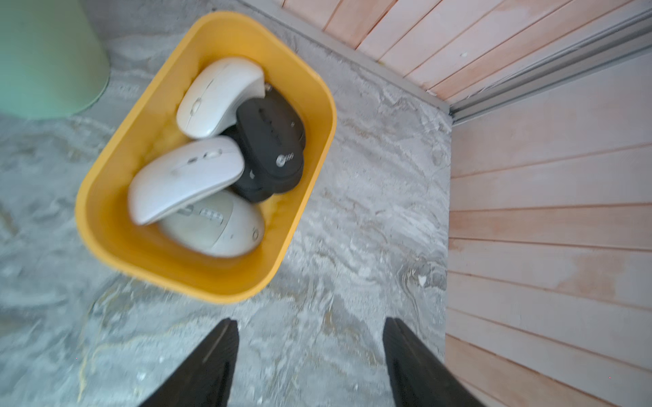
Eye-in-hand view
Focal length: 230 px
Input: Give the end-effector-frame move to the slim white mouse at pixel 229,82, all three parts. I need it in millimetres. A rough figure will do. Use a full sentence.
Output: The move is 88 mm left, 85 mm up and 198 mm forward.
Input: Distance, please: fingertips to the shallow yellow plastic storage box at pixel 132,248. I need it in millimetres. A rough figure will do. Tell me briefly.
Output: Looks like 187 mm.
